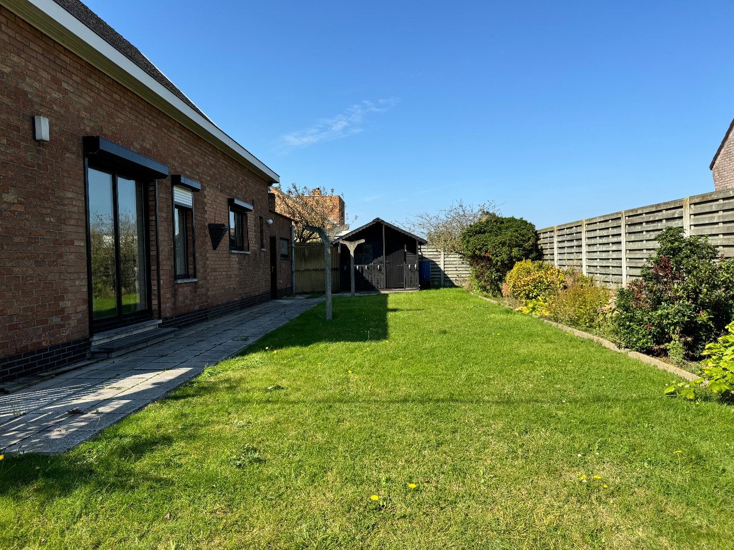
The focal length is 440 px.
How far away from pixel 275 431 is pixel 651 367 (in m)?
4.15

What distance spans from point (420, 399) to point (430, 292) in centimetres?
1267

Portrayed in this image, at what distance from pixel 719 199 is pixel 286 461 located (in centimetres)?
581

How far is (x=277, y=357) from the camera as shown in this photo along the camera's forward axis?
18.7 ft

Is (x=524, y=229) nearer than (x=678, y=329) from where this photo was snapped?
No

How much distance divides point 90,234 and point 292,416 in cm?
436

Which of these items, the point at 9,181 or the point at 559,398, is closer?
the point at 559,398

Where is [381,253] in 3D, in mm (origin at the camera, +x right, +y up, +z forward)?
(570, 861, 18047)

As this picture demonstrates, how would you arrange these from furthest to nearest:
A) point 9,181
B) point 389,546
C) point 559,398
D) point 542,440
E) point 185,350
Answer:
1. point 185,350
2. point 9,181
3. point 559,398
4. point 542,440
5. point 389,546

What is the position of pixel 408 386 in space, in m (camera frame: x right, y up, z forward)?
(0.40, -1.10, 4.36)

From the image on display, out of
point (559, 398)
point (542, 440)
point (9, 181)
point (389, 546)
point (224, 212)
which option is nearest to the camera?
point (389, 546)

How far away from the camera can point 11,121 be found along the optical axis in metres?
4.80

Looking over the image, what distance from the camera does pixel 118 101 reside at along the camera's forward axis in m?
6.83

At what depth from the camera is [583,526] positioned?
2178 mm

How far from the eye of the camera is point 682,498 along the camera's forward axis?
239 centimetres

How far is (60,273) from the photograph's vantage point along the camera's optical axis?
17.9 feet

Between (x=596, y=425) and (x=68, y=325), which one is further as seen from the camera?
(x=68, y=325)

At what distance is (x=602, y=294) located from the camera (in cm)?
764

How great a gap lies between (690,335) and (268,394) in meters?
4.82

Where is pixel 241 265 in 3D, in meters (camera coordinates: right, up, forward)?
(-3.43, 0.26, 12.17)

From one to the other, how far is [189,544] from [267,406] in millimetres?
1776

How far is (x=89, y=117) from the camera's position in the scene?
6.10 meters

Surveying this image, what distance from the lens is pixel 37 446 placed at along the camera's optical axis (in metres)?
3.06
